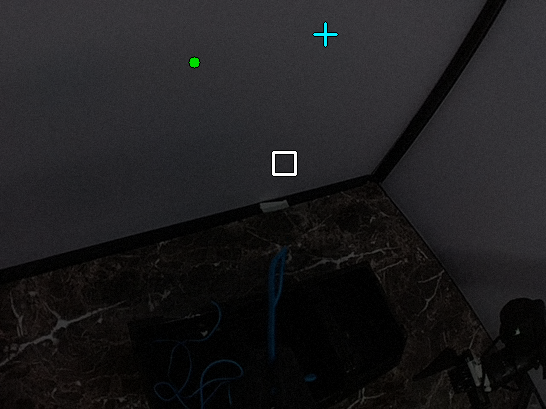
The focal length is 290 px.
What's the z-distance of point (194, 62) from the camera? 28.2 cm
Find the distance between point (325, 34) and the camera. 33.3 cm
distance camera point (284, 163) 52.8 cm
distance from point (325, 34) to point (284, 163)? 24.8 cm
